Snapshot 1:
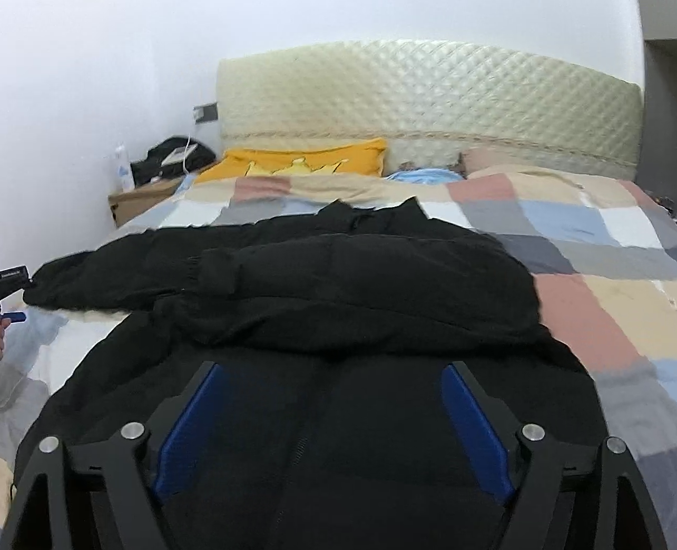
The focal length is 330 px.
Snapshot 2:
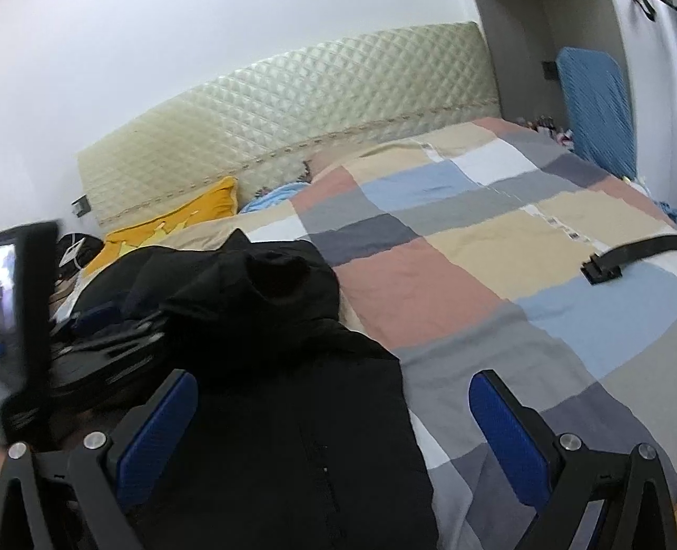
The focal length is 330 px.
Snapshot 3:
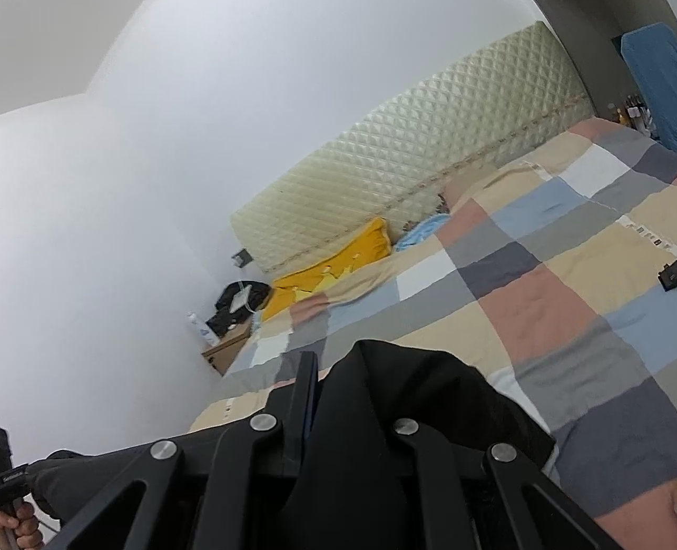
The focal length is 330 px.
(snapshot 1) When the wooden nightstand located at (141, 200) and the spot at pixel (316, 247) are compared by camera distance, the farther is the wooden nightstand located at (141, 200).
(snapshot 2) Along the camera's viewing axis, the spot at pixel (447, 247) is fifty-three centimetres out.
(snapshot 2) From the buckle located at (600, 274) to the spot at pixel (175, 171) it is one hundred thirty centimetres.
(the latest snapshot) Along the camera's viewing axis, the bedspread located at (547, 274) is fifty-eight centimetres out.
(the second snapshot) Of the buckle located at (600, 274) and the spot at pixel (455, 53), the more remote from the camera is the spot at pixel (455, 53).
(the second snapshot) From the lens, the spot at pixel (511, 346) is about thirty-one centimetres away.
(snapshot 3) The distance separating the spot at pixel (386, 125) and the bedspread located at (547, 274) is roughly eighty-nine centimetres.
